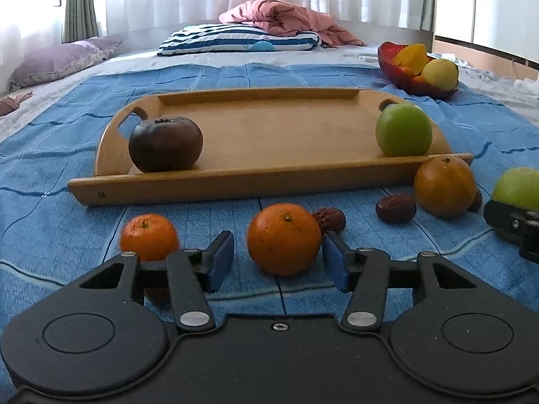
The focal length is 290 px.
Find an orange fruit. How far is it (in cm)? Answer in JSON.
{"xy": [284, 236], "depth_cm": 13.4}
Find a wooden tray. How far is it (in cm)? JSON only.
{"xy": [278, 141], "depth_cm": 30.1}
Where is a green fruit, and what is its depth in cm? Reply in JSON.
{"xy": [403, 131], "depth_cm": 24.4}
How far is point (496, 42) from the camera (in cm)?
102.5
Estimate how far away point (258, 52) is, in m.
1.074
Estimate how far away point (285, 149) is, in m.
0.287
